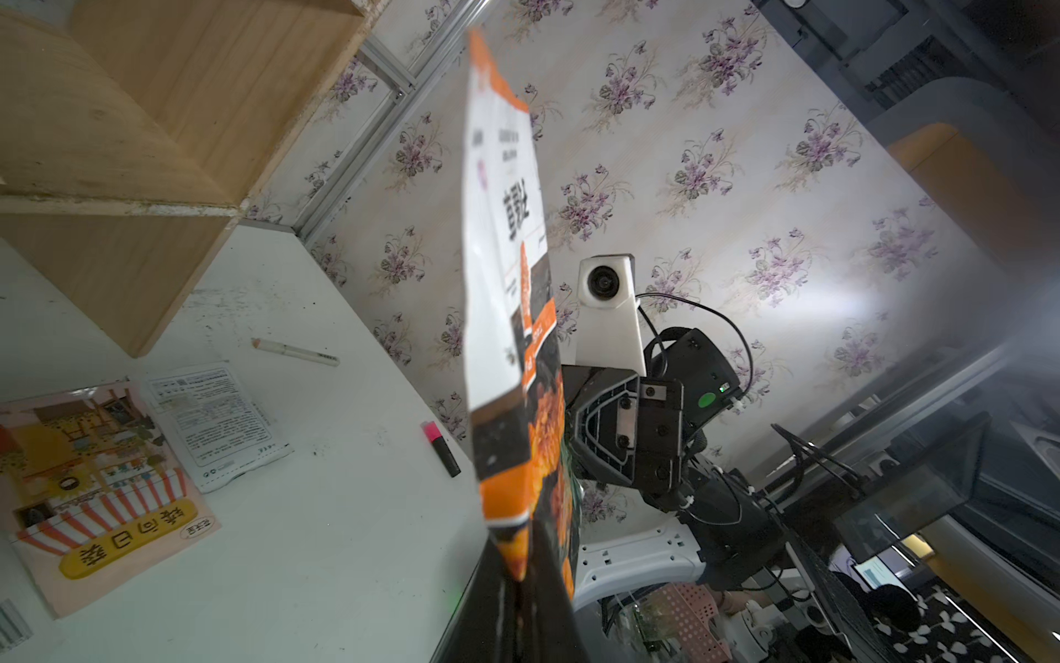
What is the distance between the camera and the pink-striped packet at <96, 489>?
31.7 centimetres
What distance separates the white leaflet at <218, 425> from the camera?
42.5 centimetres
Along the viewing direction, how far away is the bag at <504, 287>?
7.5 centimetres
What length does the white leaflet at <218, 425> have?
13.9 centimetres
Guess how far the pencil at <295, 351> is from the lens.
58.1 centimetres
